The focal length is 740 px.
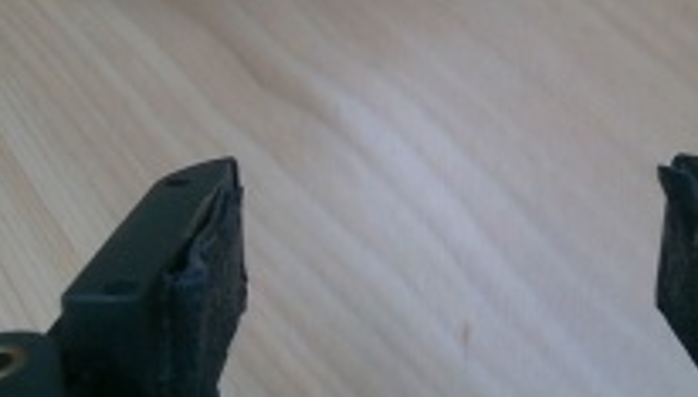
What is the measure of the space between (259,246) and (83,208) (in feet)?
0.160

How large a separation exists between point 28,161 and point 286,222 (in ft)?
0.243

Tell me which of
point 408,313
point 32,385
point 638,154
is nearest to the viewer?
point 32,385

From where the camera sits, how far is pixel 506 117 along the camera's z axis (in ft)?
0.726

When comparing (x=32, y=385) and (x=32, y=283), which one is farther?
(x=32, y=283)

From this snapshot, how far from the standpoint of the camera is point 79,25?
0.231 metres

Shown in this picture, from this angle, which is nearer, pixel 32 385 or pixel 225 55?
pixel 32 385

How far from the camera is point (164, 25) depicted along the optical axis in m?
0.232

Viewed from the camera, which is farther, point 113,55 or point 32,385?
point 113,55

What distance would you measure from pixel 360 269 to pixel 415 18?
0.089m

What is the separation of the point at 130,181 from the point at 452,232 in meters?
0.090

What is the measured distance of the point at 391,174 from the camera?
211mm

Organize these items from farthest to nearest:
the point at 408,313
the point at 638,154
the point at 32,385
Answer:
the point at 638,154 → the point at 408,313 → the point at 32,385

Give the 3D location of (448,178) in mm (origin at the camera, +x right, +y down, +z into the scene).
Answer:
(29, -6, 211)

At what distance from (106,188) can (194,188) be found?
4.79 inches

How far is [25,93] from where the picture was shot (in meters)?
0.219

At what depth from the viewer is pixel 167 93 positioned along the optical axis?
22.1cm

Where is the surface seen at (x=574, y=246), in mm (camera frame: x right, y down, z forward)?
(63, 13, 203)

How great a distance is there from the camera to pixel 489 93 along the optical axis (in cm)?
22.5

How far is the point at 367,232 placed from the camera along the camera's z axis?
203 millimetres

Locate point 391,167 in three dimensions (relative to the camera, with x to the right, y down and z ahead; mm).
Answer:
(12, -9, 212)

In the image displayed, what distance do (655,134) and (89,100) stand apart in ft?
0.559

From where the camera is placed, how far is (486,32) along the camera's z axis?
236 millimetres
